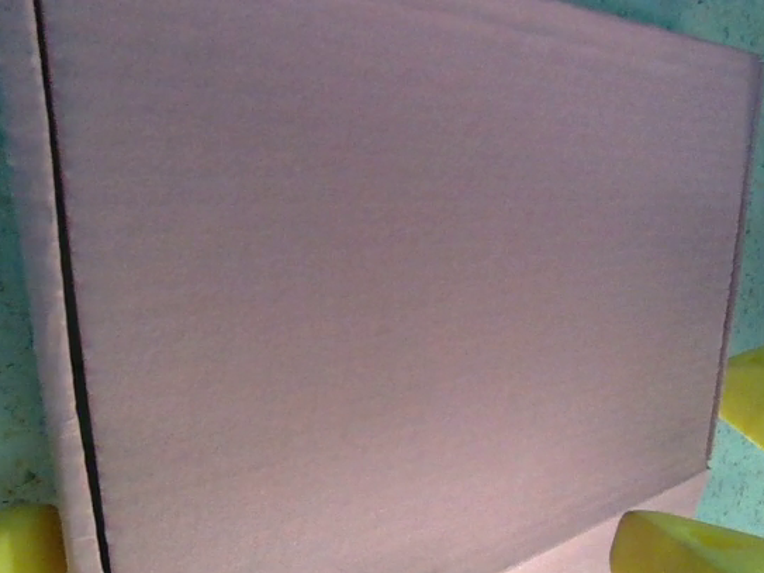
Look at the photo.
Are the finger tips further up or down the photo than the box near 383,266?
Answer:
Down.
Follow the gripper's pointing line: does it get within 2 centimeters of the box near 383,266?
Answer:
No.
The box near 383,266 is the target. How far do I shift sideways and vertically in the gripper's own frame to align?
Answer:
8 millimeters to the right, 38 millimeters up.
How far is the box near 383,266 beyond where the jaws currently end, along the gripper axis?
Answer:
About 31 millimeters.
